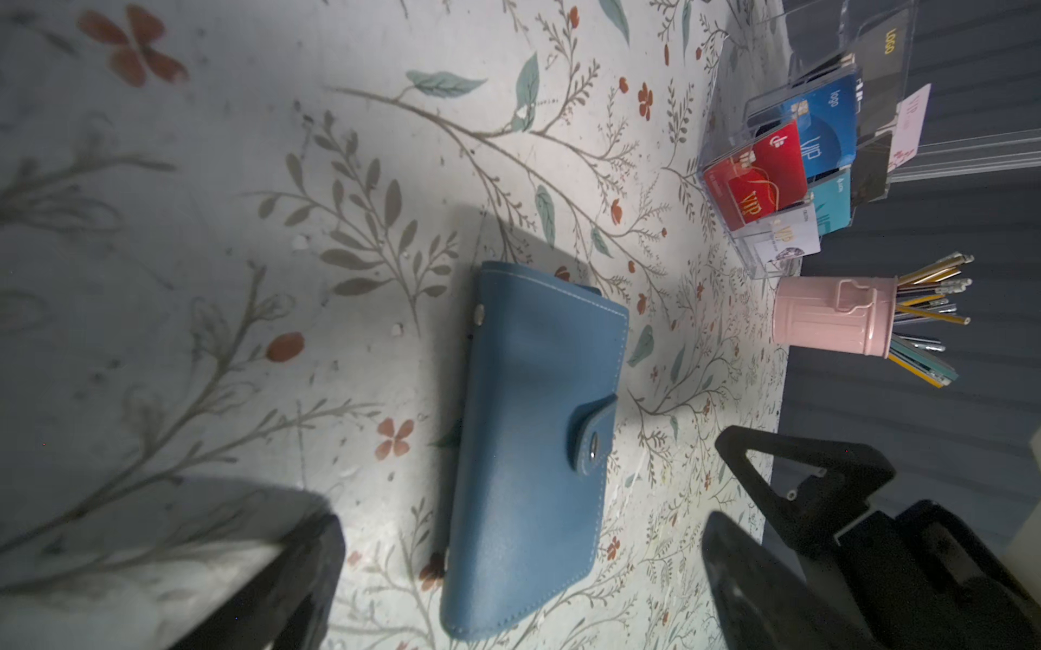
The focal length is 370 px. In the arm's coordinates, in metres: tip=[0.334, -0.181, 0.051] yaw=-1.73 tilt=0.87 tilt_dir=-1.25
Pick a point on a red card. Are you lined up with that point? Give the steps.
Red card: at (757, 181)
Spot straight below the gripper: (475, 509)
Offset right in the image ≈ 0.251 m
Offset up in the image ≈ 0.129 m
Image right, in the arm's axes = (cos(yaw), sin(yaw)) = (cos(-1.73), sin(-1.73)) = (-0.159, -0.987)
Image up, in the arm's axes = (-sin(yaw), cos(yaw)) = (0.987, -0.159)
Move = offset right · image right + offset up · image up = 0.251 · (-0.159, -0.987) + 0.129 · (0.987, -0.159) = (0.087, -0.268) m
Goal = tip + move = (0.334, -0.181) + (0.087, -0.268) = (0.421, -0.449) m
Length of the move = √(0.087² + (-0.268)²) = 0.282 m
Lined up (within 0.02 m)? 0.282 ≥ 0.02, so no
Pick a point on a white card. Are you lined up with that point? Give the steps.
White card: at (793, 240)
Spot straight below the gripper: (475, 509)
Offset right in the image ≈ 0.359 m
Offset up in the image ≈ 0.098 m
Image right, in the arm's axes = (cos(yaw), sin(yaw)) = (cos(-1.73), sin(-1.73)) = (-0.159, -0.987)
Image up, in the arm's axes = (-sin(yaw), cos(yaw)) = (0.987, -0.159)
Move = offset right · image right + offset up · image up = 0.359 · (-0.159, -0.987) + 0.098 · (0.987, -0.159) = (0.040, -0.370) m
Goal = tip + move = (0.334, -0.181) + (0.040, -0.370) = (0.374, -0.551) m
Length of the move = √(0.040² + (-0.370)²) = 0.372 m
Lined up (within 0.02 m)? 0.372 ≥ 0.02, so no
